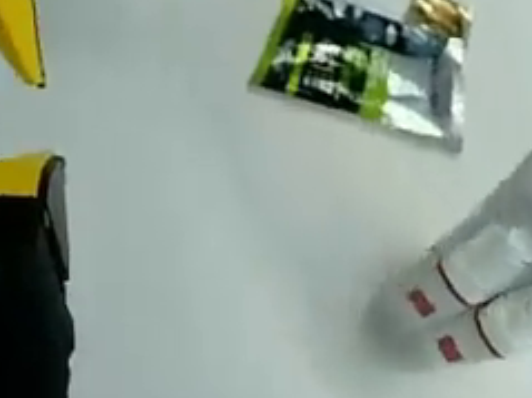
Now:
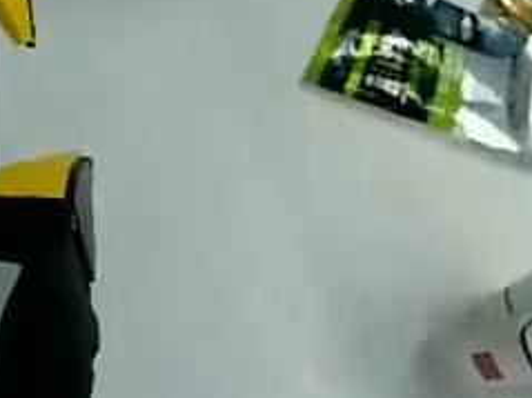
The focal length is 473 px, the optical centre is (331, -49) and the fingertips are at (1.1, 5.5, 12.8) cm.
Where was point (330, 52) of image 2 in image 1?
[271, 60]
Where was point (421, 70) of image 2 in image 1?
[351, 71]
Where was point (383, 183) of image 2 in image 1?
[324, 169]
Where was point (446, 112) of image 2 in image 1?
[374, 105]
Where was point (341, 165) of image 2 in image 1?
[287, 153]
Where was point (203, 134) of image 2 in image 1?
[169, 134]
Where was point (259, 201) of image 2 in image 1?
[219, 186]
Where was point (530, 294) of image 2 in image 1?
[450, 242]
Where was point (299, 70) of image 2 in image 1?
[245, 76]
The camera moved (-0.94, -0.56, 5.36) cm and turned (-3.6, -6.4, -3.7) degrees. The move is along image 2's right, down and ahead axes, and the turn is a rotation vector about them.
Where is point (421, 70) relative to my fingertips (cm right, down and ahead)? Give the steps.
Match in image 1: (351, 71)
Lens distortion: small
Without the rotation = (351, 71) rotated by (3.6, 6.4, 3.7) degrees = (397, 44)
Parallax in y = 44 − 70 = -26 px
Pixels from centre = 44 − (-49) = 93 px
Depth = (focal length × move down − pixels from centre × move ahead) ÷ parallax = (473 × (-0.56) − 93 × 5.36) ÷ (-26) = (-264.88 − 498.48) ÷ (-26) = -763.36 ÷ (-26) = 29.4 cm
Right of the camera ≈ 5.8 cm
Down from the camera ≈ 7.6 cm
Offset = (right, down, depth) − fingertips = (5.8, 7.6, 29.4) − (1.1, 5.5, 12.8) = (4.7, 2.1, 16.6) cm
If I closed now, would that point be between the fingertips? no
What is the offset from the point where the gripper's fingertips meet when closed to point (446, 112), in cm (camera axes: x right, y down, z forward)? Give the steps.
Match in image 1: (374, 105)
Lens distortion: too large to triangulate
Depth by eye ≈ 27.1 cm
Right of the camera ≈ 7.0 cm
Down from the camera ≈ 9.8 cm
Offset = (right, down, depth) − fingertips = (7.0, 9.8, 27.1) − (1.1, 5.5, 12.8) = (5.9, 4.3, 14.3) cm
If I closed now, would that point be between the fingertips? no
